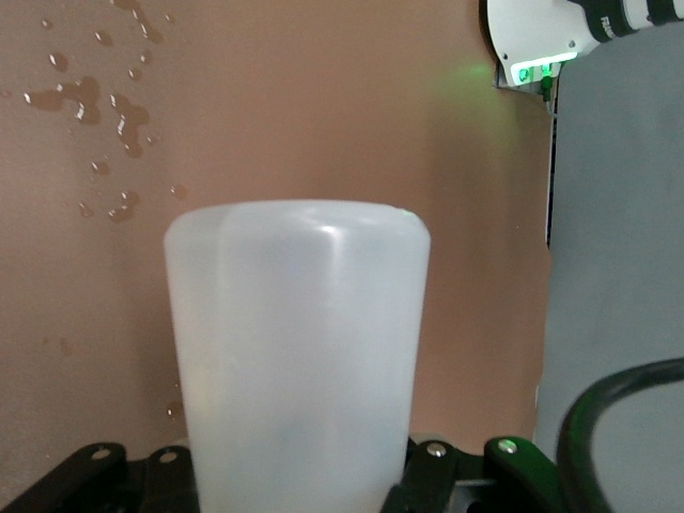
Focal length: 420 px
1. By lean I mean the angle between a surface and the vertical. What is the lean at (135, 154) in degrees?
90 degrees.
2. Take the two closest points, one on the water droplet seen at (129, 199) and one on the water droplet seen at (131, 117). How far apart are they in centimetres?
2 cm.
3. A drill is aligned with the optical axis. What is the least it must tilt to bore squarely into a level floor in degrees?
43 degrees.
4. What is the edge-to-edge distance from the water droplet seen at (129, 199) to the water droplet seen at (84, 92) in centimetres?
4 cm.
